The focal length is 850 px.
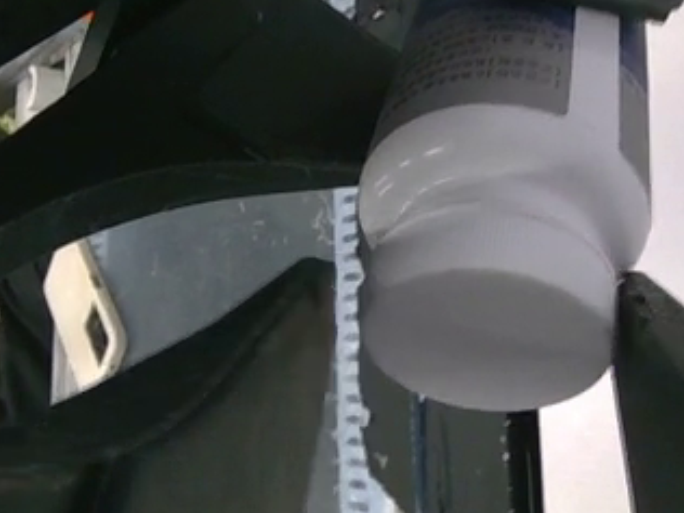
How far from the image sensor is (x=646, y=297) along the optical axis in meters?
0.122

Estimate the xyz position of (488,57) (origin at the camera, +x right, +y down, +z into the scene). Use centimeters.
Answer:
(2.4, -3.3, 13.6)

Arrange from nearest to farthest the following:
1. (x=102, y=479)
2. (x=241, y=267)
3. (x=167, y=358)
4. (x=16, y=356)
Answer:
(x=102, y=479) < (x=167, y=358) < (x=241, y=267) < (x=16, y=356)

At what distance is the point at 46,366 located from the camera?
993 millimetres

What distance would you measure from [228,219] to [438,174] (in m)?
0.469

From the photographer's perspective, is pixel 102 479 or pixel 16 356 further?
pixel 16 356

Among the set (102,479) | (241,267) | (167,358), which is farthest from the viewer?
(241,267)

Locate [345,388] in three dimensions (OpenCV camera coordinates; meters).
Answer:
(0.003, 0.071, 0.474)

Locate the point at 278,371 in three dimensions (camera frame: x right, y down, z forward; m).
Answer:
(-0.008, 0.015, 0.117)

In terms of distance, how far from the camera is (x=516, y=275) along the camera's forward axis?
0.376 ft

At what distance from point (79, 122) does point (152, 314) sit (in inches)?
21.33

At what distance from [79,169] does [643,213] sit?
93 millimetres

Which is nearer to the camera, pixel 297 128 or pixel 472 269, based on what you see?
pixel 472 269

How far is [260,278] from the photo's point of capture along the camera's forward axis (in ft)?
1.810

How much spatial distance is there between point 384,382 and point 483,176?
32.9cm

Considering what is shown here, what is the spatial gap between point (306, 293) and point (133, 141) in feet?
0.149

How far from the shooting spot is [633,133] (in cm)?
13.3

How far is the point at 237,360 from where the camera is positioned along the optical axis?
0.103 meters

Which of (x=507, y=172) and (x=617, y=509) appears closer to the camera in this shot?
(x=507, y=172)

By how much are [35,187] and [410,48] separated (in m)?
0.068

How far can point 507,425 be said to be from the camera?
1.241 ft

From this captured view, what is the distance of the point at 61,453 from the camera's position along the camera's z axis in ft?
0.237

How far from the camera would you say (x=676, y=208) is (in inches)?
12.12
